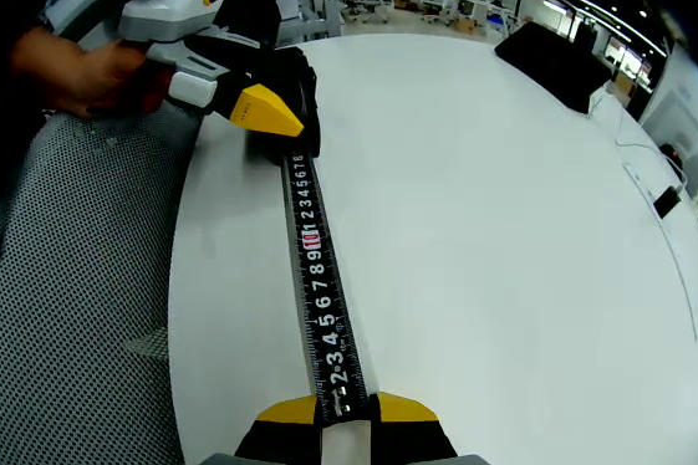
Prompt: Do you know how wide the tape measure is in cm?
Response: 2.3 centimeters

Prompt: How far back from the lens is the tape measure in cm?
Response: 11.9 centimeters

